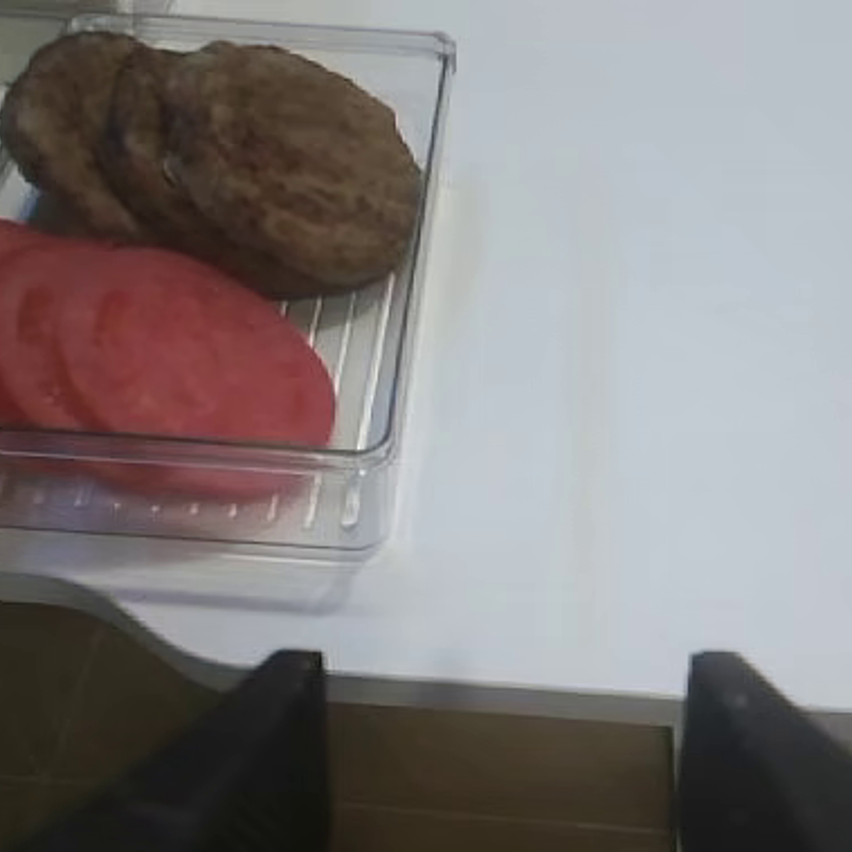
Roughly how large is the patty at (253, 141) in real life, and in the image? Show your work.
True size ≈ 8.5 cm
Edges: (165, 97), (414, 222)
Apparent size = sqrt((414 - 165)^2 + (222 - 97)^2) = 279 px
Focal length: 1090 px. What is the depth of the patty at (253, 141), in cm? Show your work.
Depth = focal length * true size / apparent size = 1090 * 8.5 / 279 = 33.2 cm
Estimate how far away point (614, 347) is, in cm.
36.8
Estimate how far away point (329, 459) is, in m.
0.27
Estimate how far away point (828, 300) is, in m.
0.39
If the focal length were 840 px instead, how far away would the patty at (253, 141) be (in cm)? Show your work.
Depth = focal length * true size / apparent size = 840 * 8.5 / 279 = 25.6 cm
